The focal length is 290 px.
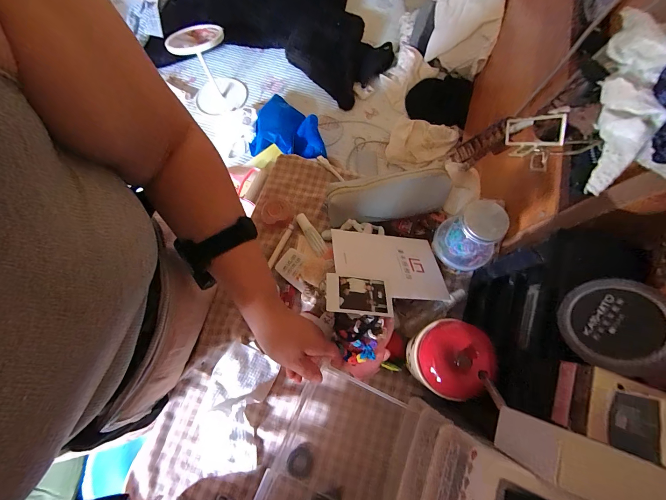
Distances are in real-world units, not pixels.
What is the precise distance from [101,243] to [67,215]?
1.04 inches

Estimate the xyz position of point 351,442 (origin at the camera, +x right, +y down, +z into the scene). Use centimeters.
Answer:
(2.6, 26.4, 40.3)

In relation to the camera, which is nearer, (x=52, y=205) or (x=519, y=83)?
(x=52, y=205)

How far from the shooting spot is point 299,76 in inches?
41.43

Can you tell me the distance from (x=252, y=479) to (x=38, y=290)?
0.375 m

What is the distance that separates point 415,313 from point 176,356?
323 millimetres

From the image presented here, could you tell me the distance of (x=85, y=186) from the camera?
0.195 m

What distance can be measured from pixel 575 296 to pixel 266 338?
29.2cm

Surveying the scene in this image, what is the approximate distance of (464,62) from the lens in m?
0.946

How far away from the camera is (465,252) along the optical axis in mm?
409

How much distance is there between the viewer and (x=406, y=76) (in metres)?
1.033

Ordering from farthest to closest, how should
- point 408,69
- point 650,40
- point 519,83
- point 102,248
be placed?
point 408,69
point 519,83
point 650,40
point 102,248

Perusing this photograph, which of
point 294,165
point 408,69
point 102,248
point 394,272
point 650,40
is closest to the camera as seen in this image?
point 102,248

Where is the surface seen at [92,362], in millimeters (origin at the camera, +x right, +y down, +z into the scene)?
(-160, 75, 195)

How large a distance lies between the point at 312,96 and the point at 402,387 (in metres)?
0.968

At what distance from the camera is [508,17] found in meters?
0.879

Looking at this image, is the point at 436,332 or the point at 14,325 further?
the point at 436,332

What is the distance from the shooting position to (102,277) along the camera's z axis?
7.51 inches

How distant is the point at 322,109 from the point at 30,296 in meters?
0.998

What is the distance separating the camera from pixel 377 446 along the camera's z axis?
1.305 ft

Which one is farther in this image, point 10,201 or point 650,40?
point 650,40

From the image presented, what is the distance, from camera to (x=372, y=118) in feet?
3.253

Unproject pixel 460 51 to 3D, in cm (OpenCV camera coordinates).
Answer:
(40.9, -63.9, 94.2)
